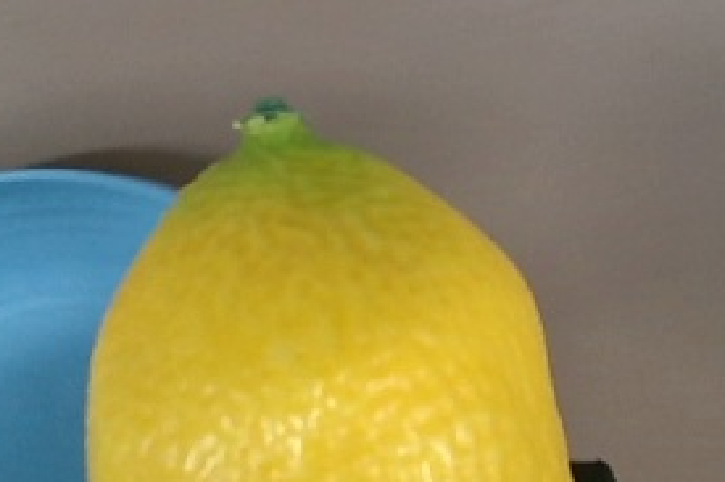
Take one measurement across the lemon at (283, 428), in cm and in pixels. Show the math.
Physical size ≈ 5.7 cm
Opposite edges: (88, 428), (562, 428)
Apparent size = 562 − 88 = 474 px
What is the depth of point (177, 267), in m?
0.122
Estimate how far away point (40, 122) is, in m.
0.287
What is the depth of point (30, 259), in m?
0.277
